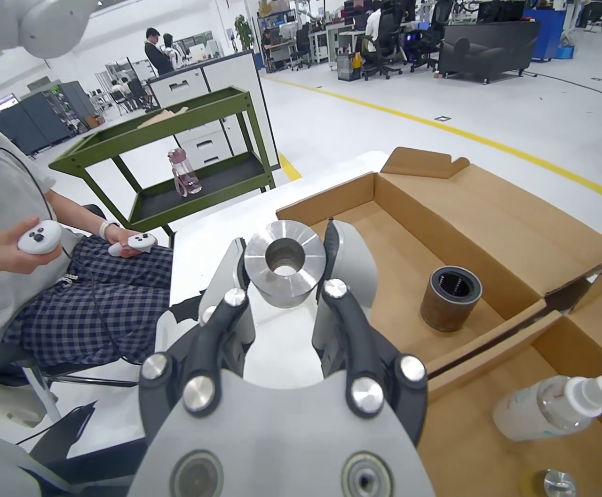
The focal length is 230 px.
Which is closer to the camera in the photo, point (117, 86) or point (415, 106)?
point (415, 106)

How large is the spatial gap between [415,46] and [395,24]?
23.67 inches

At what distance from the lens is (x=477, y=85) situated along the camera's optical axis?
8.895ft

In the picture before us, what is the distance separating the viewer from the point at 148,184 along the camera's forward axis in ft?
7.930

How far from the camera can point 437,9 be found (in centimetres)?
309.0

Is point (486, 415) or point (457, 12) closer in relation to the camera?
point (486, 415)

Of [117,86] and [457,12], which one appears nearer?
[457,12]

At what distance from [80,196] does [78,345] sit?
9.677ft

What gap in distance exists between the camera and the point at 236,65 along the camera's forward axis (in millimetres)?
1469

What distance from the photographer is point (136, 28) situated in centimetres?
482.1

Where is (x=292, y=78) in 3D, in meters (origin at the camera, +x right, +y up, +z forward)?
(0.015, 3.860, 5.243)

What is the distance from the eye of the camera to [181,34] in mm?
5135

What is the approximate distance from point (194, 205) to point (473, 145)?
2066mm

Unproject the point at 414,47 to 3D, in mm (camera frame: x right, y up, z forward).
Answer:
(2200, 3432, 3727)

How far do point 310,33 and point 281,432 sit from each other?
23.332ft

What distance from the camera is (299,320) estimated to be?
335mm

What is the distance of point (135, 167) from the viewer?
2925 mm

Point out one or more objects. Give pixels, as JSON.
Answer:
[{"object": "machined steel ring", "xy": [284, 269]}]
